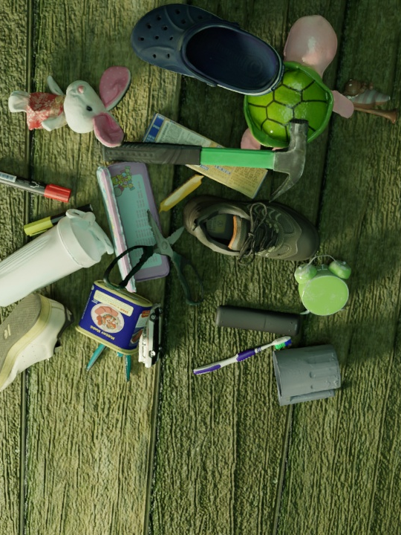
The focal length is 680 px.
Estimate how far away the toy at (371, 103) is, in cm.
109.3
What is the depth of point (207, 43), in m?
0.987
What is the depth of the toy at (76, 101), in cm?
109.7
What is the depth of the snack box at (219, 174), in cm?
112.3
